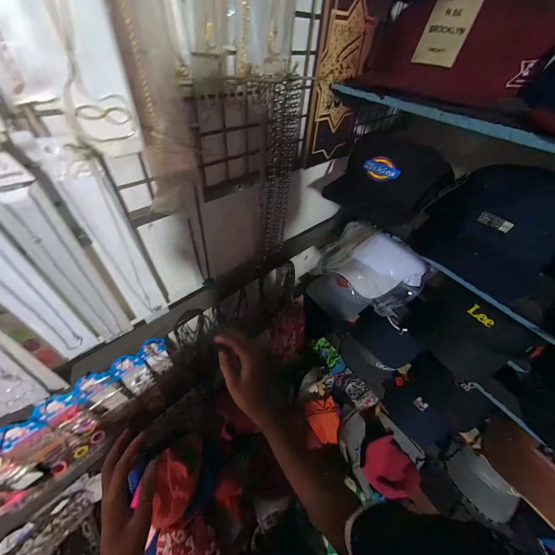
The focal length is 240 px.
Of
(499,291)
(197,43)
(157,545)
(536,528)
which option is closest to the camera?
(197,43)

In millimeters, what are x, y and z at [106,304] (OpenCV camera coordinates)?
(-241, 39, 340)

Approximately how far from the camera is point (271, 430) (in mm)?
747

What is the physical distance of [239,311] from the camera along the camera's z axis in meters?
0.57

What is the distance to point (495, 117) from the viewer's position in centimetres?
33.1

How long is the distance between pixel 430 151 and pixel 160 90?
1.663ft

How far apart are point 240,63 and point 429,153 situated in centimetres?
41.7

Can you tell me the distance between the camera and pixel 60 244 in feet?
0.86

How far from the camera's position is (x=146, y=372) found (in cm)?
44.5

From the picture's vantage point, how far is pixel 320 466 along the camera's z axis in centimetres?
70.5

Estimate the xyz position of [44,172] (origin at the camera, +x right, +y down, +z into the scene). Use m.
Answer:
(-0.221, -0.100, 0.228)

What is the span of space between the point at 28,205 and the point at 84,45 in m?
0.17

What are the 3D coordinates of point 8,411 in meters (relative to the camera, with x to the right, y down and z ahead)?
(-0.341, 0.170, 0.305)

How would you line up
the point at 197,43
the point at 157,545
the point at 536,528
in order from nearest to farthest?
the point at 197,43 → the point at 536,528 → the point at 157,545

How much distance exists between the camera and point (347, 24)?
1.197 feet

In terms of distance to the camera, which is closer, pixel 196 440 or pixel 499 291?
pixel 499 291

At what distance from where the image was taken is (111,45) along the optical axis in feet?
0.47

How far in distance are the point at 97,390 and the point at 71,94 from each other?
0.41m

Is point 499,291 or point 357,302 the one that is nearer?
point 499,291

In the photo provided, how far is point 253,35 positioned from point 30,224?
32.0 cm

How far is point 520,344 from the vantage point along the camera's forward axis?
0.40m

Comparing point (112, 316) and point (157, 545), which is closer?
point (112, 316)

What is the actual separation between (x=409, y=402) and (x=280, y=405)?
391mm
